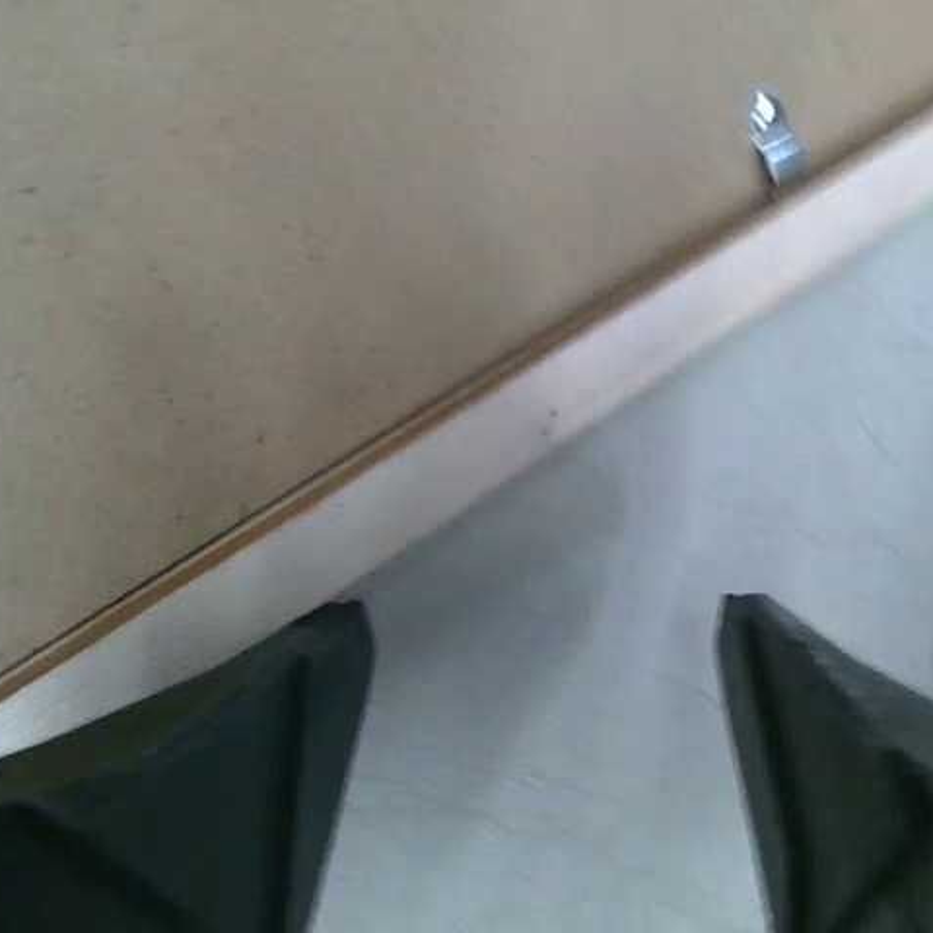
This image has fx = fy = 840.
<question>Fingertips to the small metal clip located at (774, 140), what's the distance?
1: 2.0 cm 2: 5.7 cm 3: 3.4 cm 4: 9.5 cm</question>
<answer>4: 9.5 cm</answer>
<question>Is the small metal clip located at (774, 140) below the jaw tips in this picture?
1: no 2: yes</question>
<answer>1: no</answer>
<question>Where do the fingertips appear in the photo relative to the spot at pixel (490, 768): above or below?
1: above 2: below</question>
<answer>1: above</answer>
